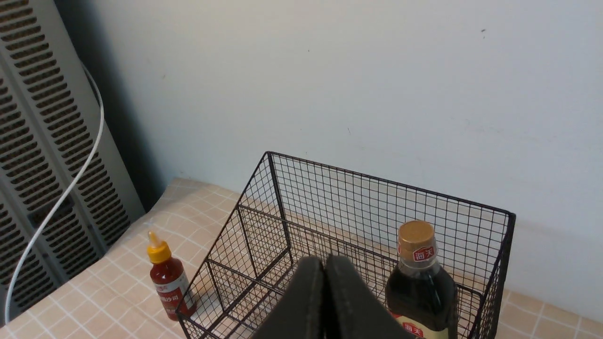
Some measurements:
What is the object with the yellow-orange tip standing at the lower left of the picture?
A bottle with dark red contents
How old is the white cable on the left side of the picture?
The photo does not show its age
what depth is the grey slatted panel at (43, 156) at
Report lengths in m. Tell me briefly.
Estimated at 0.862 m.
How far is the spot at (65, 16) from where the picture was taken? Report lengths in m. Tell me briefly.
About 0.974 m from the camera.
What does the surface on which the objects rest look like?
Light brown wood planks
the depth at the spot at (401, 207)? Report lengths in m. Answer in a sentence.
It's 0.671 m away.
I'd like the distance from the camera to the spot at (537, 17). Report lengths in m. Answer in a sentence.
It's 0.440 m away.
